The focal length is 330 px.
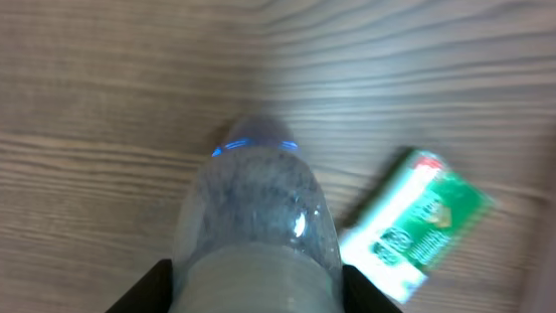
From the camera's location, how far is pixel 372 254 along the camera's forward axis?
0.207 m

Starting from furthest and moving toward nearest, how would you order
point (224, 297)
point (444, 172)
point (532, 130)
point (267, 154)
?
point (532, 130) → point (444, 172) → point (267, 154) → point (224, 297)

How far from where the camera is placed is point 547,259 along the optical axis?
23.3cm

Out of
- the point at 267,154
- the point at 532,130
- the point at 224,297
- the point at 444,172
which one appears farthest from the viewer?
the point at 532,130

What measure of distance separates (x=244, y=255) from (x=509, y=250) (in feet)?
0.782

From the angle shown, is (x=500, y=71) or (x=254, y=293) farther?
(x=500, y=71)

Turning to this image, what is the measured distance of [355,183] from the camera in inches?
8.99

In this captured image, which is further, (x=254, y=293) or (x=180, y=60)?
(x=180, y=60)

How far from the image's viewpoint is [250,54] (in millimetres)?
215

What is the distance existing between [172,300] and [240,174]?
0.043 metres

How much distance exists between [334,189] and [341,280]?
14.5 centimetres

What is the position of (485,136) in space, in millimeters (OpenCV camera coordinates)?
(139, -13, 225)

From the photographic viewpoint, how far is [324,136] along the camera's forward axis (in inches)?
8.78

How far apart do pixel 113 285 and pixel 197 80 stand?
16.4 cm

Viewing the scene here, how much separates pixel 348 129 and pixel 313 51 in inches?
2.21

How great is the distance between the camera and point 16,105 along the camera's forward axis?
216 millimetres

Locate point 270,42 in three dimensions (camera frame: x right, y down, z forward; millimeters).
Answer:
(-5, -74, 214)

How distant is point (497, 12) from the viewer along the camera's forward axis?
21.4cm

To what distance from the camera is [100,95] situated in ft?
0.710

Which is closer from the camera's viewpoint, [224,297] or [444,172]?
[224,297]

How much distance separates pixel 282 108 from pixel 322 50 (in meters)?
0.045

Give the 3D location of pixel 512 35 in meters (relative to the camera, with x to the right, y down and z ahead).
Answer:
(0.150, -0.077, 0.216)

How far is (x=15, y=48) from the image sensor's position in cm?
21.1
